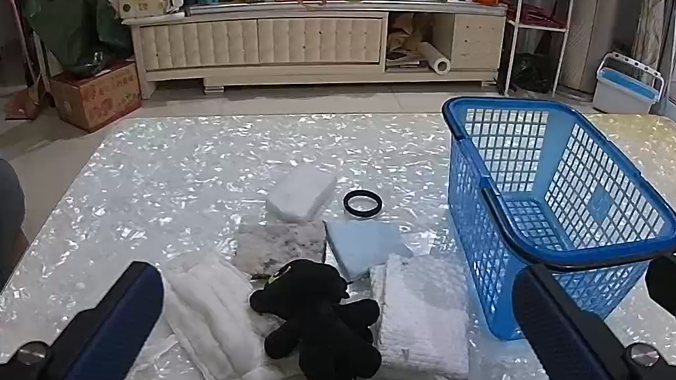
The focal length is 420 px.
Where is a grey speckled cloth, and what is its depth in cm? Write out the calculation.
Location: (278, 245)
Endpoints: (234, 251), (324, 246)
Size in pixels = √((324 − 234)² + (251 − 246)²) = 90 px
Real size ≈ 9.4 cm
Distance = focal length × real size / size in pixels = 420 × 9.4 / 90 = 43.9 cm
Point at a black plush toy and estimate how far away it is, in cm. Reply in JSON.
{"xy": [322, 326], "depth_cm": 28.8}
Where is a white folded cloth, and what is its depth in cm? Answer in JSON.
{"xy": [221, 319], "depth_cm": 31.0}
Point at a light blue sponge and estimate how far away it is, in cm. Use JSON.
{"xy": [363, 248], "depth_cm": 41.8}
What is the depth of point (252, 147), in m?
0.609
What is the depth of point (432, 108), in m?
1.719
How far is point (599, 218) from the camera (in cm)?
36.7
